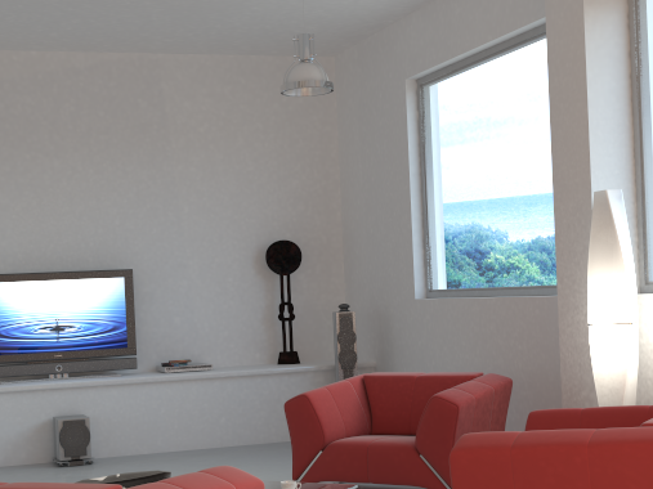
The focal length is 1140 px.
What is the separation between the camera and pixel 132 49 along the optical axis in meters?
10.1

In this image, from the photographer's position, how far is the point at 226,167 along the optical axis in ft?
34.3

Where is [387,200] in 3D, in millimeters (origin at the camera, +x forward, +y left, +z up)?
(9886, -513, 377)

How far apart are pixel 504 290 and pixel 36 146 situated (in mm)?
4260

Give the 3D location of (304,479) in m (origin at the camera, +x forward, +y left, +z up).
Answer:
(6.93, 0.13, -1.44)

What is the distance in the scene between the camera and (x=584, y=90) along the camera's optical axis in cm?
683

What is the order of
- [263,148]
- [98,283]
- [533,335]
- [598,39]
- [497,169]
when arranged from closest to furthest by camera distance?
1. [598,39]
2. [533,335]
3. [497,169]
4. [98,283]
5. [263,148]

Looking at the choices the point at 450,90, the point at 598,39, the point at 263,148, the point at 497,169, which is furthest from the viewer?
the point at 263,148

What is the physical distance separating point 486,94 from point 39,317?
161 inches

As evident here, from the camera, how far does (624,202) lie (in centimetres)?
637

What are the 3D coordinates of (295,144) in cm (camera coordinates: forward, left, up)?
(1072, 29, 93)

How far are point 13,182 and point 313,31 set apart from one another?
288 centimetres

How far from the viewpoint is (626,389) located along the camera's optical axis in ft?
20.5

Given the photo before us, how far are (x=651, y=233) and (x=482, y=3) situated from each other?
2.36 m

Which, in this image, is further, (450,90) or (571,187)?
(450,90)

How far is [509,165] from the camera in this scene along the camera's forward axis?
27.1 feet

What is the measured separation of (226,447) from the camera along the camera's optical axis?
9683mm

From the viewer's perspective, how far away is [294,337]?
418 inches

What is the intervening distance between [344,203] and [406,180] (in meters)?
1.35

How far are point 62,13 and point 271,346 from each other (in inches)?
142

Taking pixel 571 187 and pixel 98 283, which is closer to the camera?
pixel 571 187

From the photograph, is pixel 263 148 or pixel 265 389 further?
pixel 263 148

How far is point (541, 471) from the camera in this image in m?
4.50
